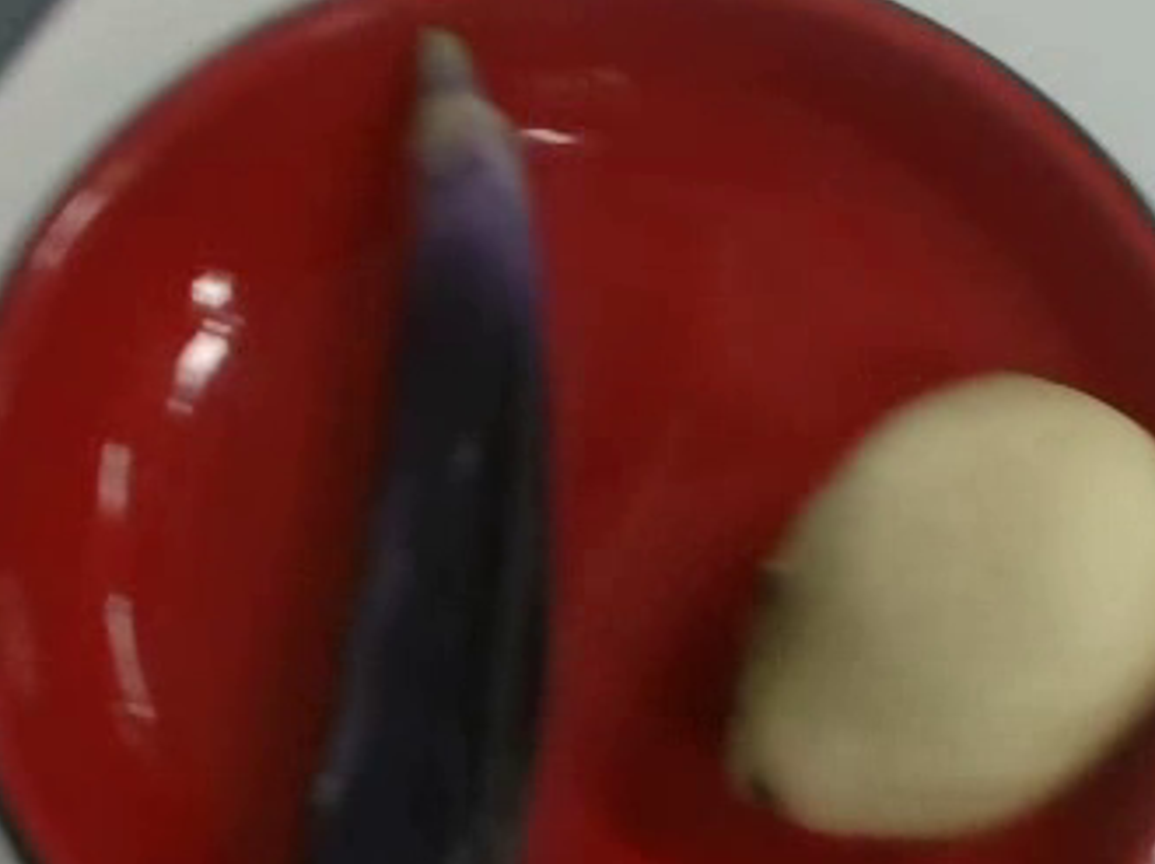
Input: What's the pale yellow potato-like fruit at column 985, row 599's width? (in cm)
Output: The real-world width of the pale yellow potato-like fruit at column 985, row 599 is close to 8.6 cm.
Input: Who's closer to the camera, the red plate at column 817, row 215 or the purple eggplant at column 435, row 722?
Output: Looking at the red plate at column 817, row 215 and the purple eggplant at column 435, row 722, what sits nearer the lens is the purple eggplant.
